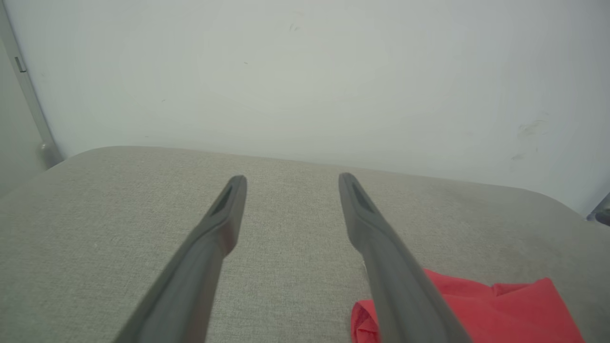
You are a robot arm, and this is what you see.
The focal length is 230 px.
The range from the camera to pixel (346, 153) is 27.8 inches.
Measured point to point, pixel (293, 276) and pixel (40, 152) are 34.0 inches apart.
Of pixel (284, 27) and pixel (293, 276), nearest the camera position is pixel (293, 276).
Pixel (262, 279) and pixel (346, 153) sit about 20.1 inches from each other.
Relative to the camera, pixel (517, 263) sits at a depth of 12.6 inches.
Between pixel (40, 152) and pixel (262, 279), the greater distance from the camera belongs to pixel (40, 152).
